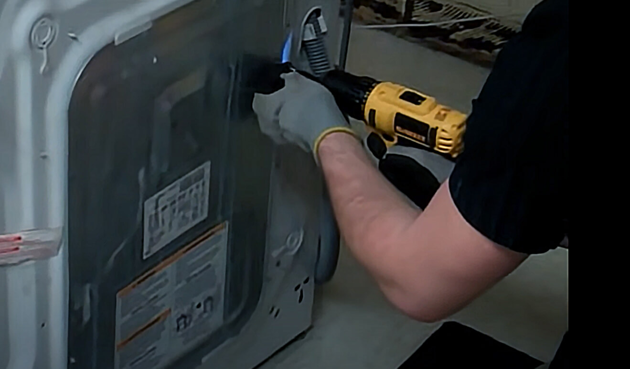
The length of the yellow power drill at (397, 112) is what?
Answer: Probably 0.23 meters.
I'd like the distance from the camera to the white work glove at (300, 113).
Answer: About 2.11 meters.
